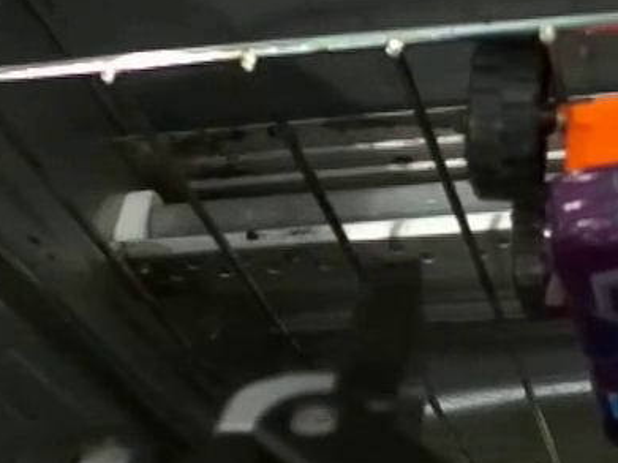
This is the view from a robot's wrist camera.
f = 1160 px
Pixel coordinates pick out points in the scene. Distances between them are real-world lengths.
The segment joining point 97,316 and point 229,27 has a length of 7.7 centimeters.
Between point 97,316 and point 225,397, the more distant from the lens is point 225,397.
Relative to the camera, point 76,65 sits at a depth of 20.4 centimeters.
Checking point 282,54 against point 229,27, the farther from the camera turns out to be point 229,27.
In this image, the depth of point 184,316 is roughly 31.5 centimeters.
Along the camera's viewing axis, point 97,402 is 30.1 centimeters out.
